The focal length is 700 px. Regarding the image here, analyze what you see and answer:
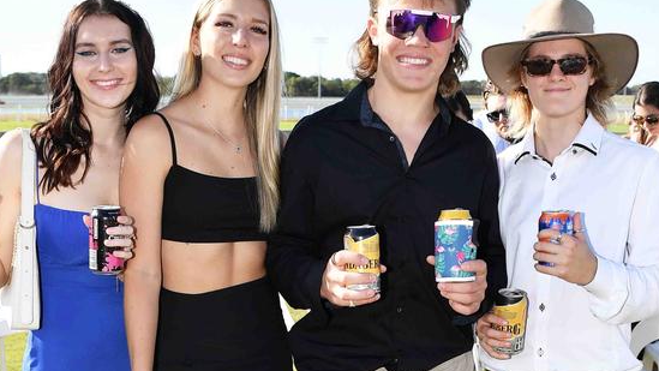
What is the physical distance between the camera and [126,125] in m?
2.84

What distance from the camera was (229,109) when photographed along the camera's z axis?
264 cm

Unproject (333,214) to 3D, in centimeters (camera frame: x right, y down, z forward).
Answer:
(1, 10, 232)

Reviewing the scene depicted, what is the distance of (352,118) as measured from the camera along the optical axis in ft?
7.76

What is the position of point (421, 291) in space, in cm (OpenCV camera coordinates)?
(30, 35, 229)

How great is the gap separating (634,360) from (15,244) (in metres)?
2.20

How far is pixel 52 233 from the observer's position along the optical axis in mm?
2536

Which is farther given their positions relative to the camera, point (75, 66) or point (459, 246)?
point (75, 66)

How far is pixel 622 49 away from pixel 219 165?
1.50 m

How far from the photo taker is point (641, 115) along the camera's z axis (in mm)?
6517

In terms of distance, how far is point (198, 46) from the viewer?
8.49 ft

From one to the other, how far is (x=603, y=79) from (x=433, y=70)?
71 cm

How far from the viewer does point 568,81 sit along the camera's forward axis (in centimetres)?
242

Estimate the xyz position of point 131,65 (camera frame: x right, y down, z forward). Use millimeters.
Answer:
(-765, -464, 2692)

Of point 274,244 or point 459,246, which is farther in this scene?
point 274,244

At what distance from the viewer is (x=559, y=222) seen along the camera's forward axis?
207 centimetres

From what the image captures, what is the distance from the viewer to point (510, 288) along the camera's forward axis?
2.36m

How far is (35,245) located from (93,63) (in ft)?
2.33

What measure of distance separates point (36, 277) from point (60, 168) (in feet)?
1.32

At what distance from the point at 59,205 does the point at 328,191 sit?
1.02m
